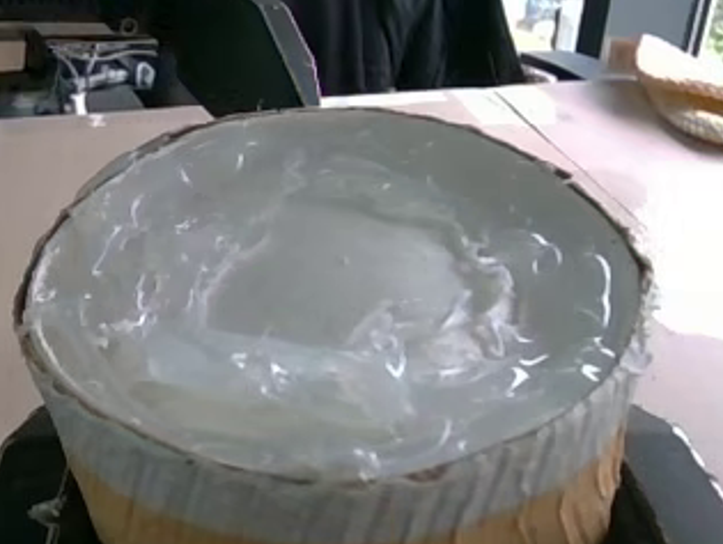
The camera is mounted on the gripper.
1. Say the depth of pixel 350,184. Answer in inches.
3.2 inches
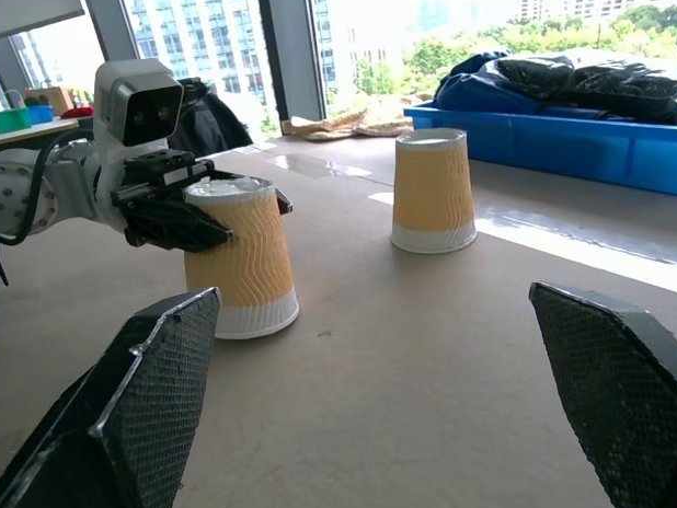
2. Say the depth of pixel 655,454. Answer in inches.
2.5 inches
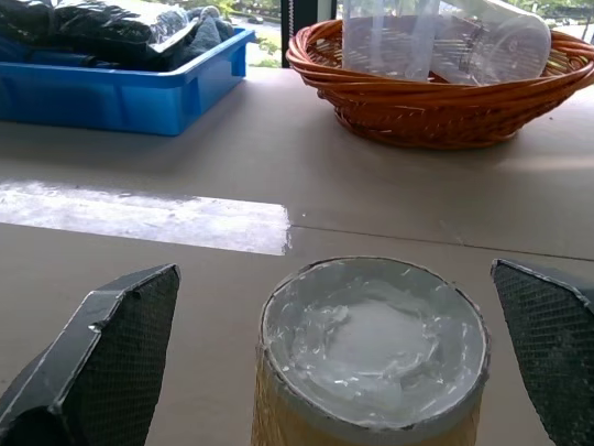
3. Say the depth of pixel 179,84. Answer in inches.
14.4 inches
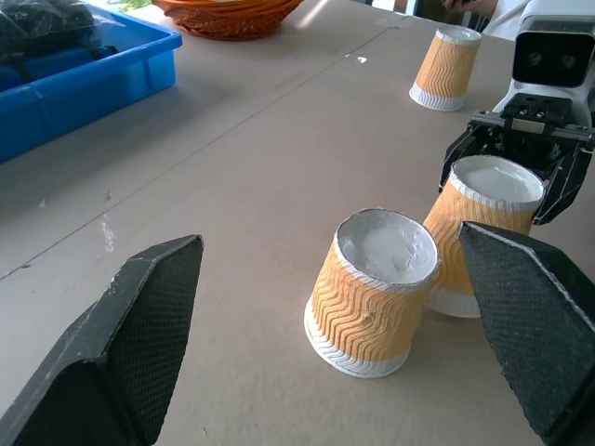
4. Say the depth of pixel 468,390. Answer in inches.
8.5 inches
